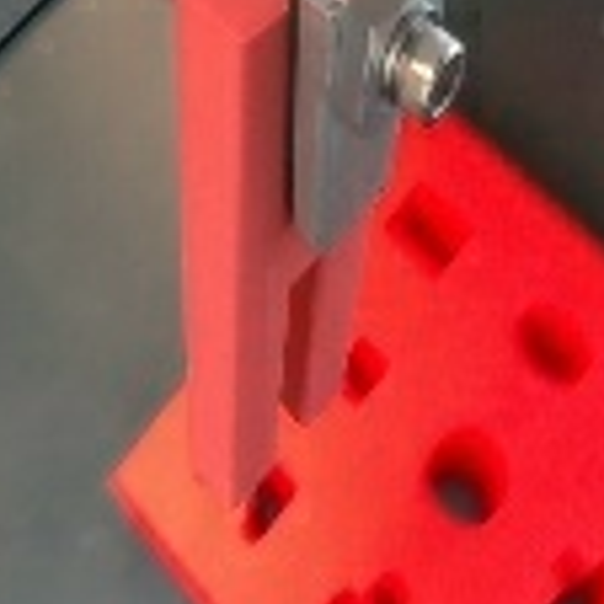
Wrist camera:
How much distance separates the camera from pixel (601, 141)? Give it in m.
Its depth is about 0.440 metres.
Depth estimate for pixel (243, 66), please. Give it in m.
It's roughly 0.115 metres from the lens.
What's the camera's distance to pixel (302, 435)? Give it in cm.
About 39.9 centimetres from the camera.
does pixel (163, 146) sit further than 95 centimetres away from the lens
No
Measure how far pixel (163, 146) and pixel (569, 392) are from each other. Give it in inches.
10.3 inches or so.
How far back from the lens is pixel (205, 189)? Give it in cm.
About 13.3 centimetres from the camera.
